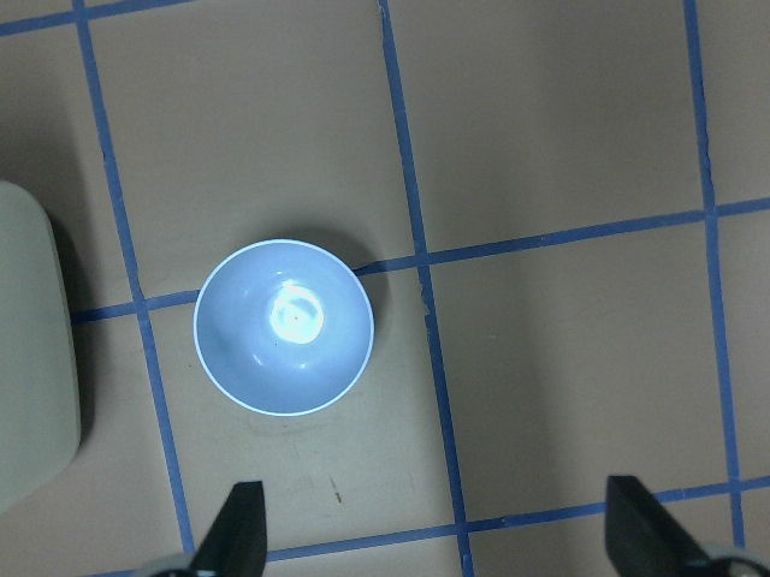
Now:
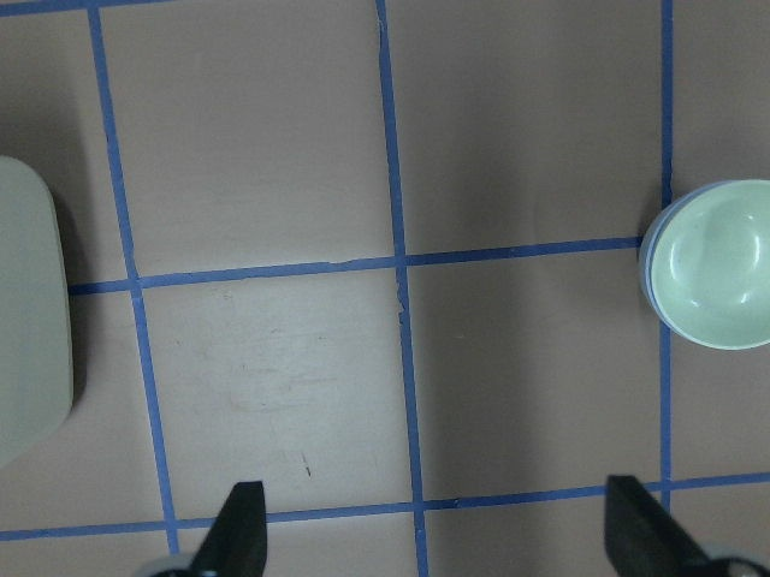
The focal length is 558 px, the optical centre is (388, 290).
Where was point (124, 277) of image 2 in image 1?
[129, 299]
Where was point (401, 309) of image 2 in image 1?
[427, 312]
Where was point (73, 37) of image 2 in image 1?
[64, 53]
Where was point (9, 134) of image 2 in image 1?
[2, 158]
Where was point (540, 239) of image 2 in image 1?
[571, 225]
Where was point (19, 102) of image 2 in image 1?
[12, 125]
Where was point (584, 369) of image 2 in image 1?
[631, 363]
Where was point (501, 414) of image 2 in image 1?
[544, 419]
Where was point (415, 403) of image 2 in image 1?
[450, 414]
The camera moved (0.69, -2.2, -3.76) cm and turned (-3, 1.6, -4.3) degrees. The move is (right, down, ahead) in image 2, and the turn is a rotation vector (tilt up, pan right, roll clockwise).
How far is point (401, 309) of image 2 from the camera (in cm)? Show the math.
In image 1: (427, 312)
Lens distortion: small
Corrected for the turn = (427, 312) rotated by (3, -1.6, 4.3) degrees = (411, 285)
Parallax in y = 285 − 309 = -24 px
Pixels from centre = 285 − 290 = -5 px
Depth = (focal length × move down − pixels from centre × move ahead) / parallax = (558 × (-2.2) − (-5) × (-3.76)) / (-24) = (-1227.6 − 18.8) / (-24) = -1246.4 / (-24) = 51.9 cm
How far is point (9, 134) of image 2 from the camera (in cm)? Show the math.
In image 1: (2, 158)
Lens distortion: small
Corrected for the turn = (2, 158) rotated by (3, -1.6, 4.3) degrees = (-15, 93)
Parallax in y = 93 − 134 = -41 px
Pixels from centre = 93 − 290 = -197 px
Depth = (focal length × move down − pixels from centre × move ahead) / parallax = (558 × (-2.2) − (-197) × (-3.76)) / (-41) = (-1227.6 − 740.72) / (-41) = -1968.32 / (-41) = 48.0 cm
